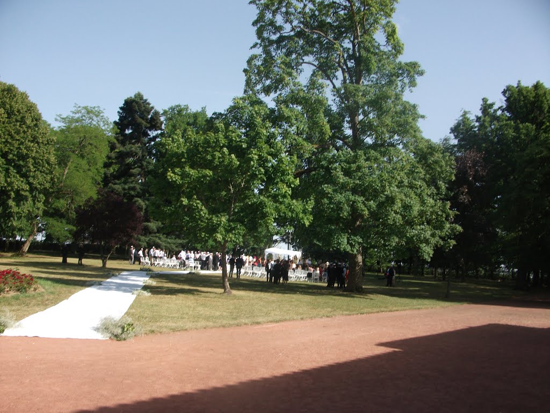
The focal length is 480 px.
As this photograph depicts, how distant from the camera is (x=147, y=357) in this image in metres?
8.44

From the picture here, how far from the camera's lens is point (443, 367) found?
843 centimetres

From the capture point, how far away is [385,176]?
75.0ft

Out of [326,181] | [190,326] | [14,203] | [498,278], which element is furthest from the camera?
[498,278]

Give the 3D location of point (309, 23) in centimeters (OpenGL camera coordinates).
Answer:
(192, 1014, -2641)

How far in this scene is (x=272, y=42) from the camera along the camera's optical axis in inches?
1034

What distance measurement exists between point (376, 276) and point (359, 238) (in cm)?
2736

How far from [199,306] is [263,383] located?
9704mm

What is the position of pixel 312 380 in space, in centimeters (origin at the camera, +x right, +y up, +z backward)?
(58, -265, -727)

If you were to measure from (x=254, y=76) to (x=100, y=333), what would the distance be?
17.7m

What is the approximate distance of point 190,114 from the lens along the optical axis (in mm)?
54844

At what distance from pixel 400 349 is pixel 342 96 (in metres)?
17.6

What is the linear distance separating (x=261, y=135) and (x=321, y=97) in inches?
211

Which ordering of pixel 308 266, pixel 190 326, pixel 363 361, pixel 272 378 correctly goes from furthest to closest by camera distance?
pixel 308 266, pixel 190 326, pixel 363 361, pixel 272 378

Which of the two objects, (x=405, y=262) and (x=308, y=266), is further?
(x=405, y=262)

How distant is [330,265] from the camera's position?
32.2m

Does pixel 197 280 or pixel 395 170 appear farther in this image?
pixel 197 280

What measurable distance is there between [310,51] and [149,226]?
90.3 feet

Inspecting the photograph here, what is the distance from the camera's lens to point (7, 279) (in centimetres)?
1484

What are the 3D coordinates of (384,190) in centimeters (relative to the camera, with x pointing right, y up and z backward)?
(524, 78, -2281)

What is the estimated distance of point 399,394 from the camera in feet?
21.9

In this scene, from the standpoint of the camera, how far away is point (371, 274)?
56.8 metres
